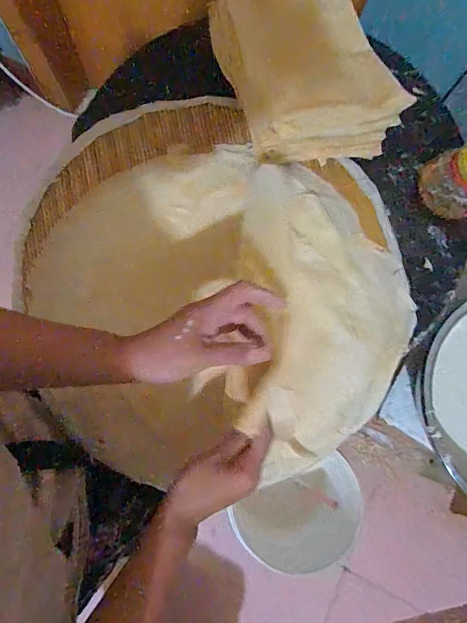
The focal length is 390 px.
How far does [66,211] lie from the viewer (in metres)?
0.555

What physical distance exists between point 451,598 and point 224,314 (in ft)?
4.534

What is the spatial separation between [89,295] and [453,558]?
1.389 metres

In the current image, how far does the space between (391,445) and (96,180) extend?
3.892 ft

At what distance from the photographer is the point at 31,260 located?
0.540 m

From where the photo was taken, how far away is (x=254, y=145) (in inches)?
22.47

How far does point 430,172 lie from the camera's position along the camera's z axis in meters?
0.553

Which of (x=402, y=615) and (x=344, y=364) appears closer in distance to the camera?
(x=344, y=364)

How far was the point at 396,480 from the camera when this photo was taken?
4.690 feet

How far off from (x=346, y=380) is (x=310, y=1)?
50.9cm

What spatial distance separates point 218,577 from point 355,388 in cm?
118.9

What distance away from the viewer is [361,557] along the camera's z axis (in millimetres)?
1375

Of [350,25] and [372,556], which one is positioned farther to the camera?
[372,556]

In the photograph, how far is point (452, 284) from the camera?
1.950 ft

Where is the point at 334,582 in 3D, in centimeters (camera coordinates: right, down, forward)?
(32.1, 87.7, 137.9)

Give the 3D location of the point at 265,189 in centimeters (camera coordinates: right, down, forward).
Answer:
(4.4, -18.1, 56.1)

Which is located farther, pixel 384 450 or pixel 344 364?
pixel 384 450

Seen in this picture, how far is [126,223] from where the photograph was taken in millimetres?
561

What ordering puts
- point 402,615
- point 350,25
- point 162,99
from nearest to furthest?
point 350,25 → point 162,99 → point 402,615

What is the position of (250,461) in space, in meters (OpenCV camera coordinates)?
(0.015, 0.155, 0.428)

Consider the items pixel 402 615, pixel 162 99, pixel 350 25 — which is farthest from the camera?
pixel 402 615

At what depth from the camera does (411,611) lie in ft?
4.188

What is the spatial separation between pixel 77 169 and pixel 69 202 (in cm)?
5.2
